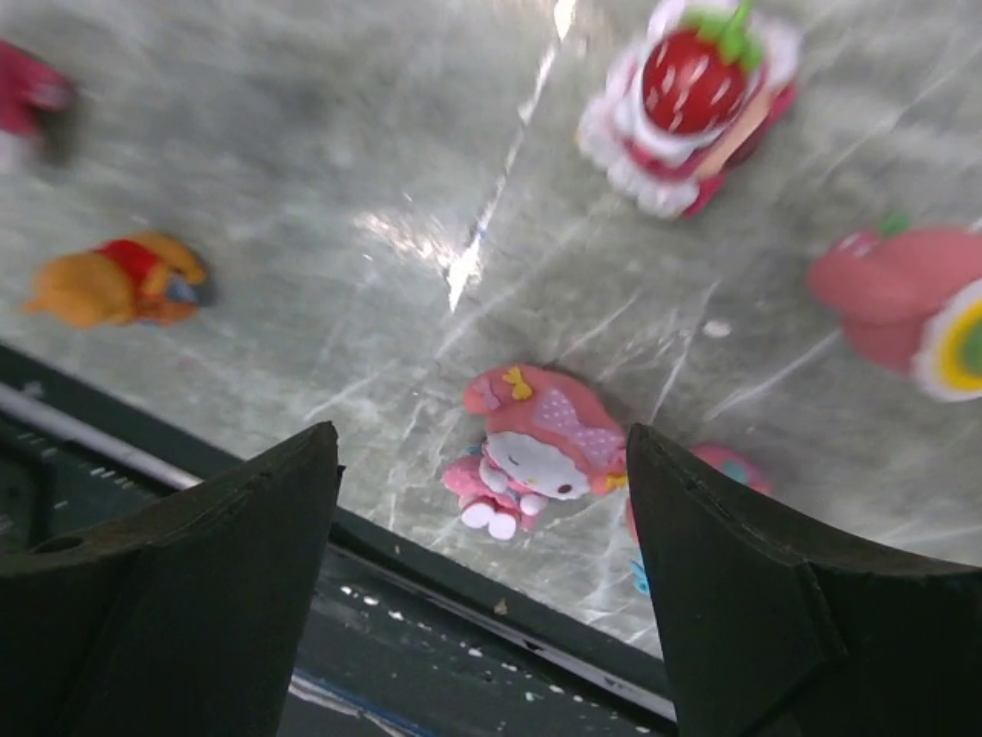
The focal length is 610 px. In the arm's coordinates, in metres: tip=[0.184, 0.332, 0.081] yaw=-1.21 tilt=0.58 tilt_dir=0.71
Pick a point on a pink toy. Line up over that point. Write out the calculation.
Pink toy: at (554, 446)
Where the gripper would land: (514, 383)
Error right in the image ≈ 0.014 m
Error up in the image ≈ -0.017 m
Image right, in the arm's axes = (cos(yaw), sin(yaw)) = (cos(-1.21), sin(-1.21)) = (0.353, -0.936)
Image up, in the arm's axes = (-sin(yaw), cos(yaw)) = (0.936, 0.353)
Move = error right * image right + error up * image up = 0.014 * (0.353, -0.936) + (-0.017) * (0.936, 0.353) = (-0.011, -0.019) m
Goal = tip + move = (0.184, 0.332) + (-0.011, -0.019) = (0.173, 0.313) m
Distance to move = sqrt((-0.011)^2 + (-0.019)^2) = 0.022 m
Lined up before moving (within 0.02 m)? 0.022 >= 0.02, so no
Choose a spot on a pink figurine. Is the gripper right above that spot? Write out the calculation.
Pink figurine: at (691, 100)
Where the gripper would land: (514, 383)
Error right in the image ≈ 0.043 m
Error up in the image ≈ 0.077 m
Image right, in the arm's axes = (cos(yaw), sin(yaw)) = (cos(-1.21), sin(-1.21)) = (0.353, -0.936)
Image up, in the arm's axes = (-sin(yaw), cos(yaw)) = (0.936, 0.353)
Move = error right * image right + error up * image up = 0.043 * (0.353, -0.936) + 0.077 * (0.936, 0.353) = (0.087, -0.013) m
Goal = tip + move = (0.184, 0.332) + (0.087, -0.013) = (0.271, 0.319) m
Distance to move = sqrt(0.087^2 + (-0.013)^2) = 0.088 m
Lined up (within 0.02 m)? 0.088 >= 0.02, so no
